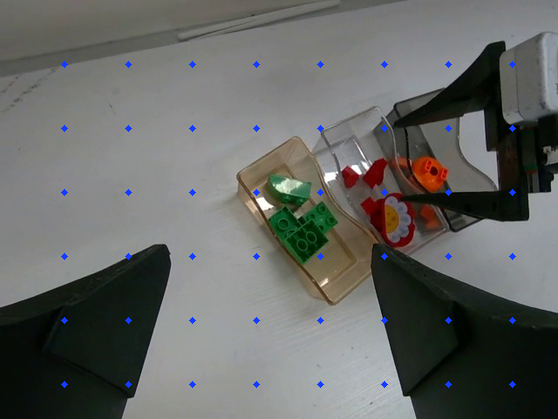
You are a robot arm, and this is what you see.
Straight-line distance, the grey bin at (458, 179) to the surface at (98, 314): 444 mm.
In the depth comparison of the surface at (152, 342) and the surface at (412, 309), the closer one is the surface at (412, 309).
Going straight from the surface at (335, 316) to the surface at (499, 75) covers 279 mm.
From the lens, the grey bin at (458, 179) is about 434 mm away.
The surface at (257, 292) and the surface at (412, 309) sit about 289 mm from each other.
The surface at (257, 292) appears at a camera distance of 380 mm.
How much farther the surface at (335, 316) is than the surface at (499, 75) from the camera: 153 mm.
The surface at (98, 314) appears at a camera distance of 94 mm.
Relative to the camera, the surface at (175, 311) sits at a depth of 360 mm.
